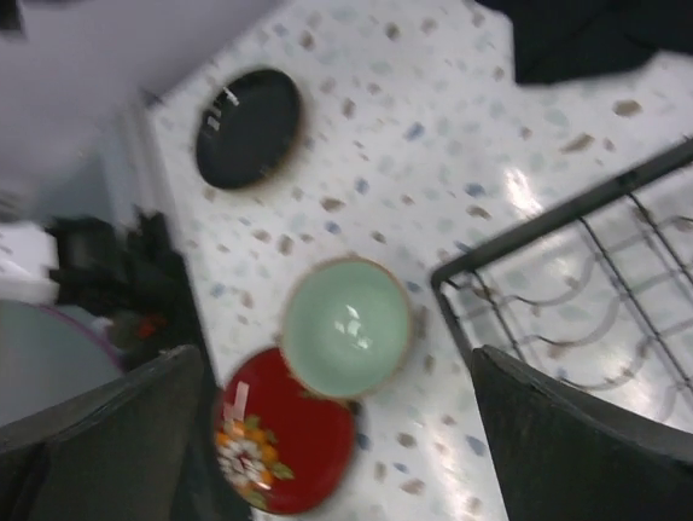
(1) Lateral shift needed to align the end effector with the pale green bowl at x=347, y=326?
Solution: right 0.8 cm
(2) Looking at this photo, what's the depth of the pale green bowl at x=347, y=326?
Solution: 44.1 cm
